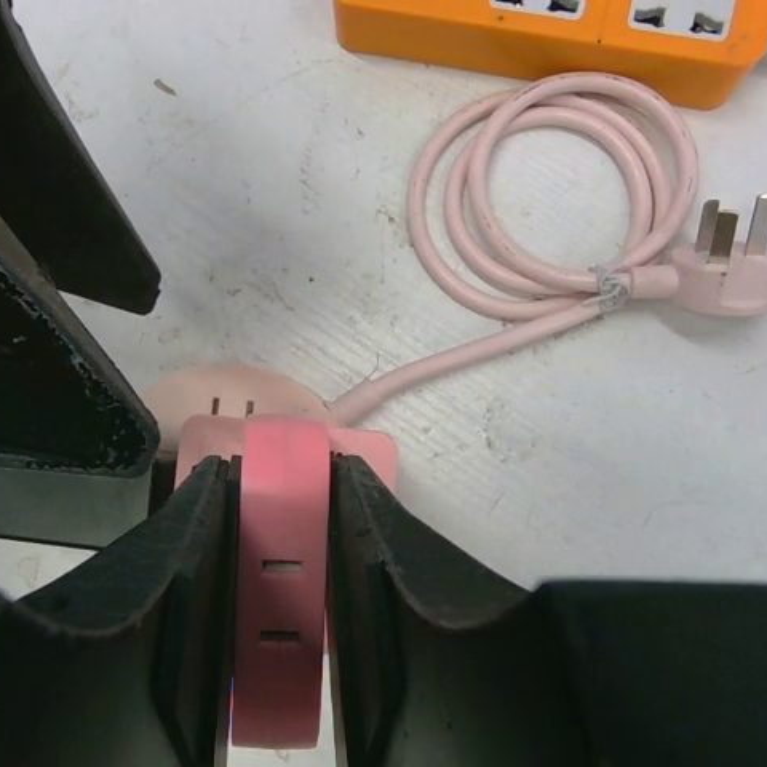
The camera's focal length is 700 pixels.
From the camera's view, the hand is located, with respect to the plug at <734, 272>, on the left.
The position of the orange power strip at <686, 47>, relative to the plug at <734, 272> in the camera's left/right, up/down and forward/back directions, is 0.9 centimeters to the left, 8.2 centimeters up and 1.2 centimeters forward.
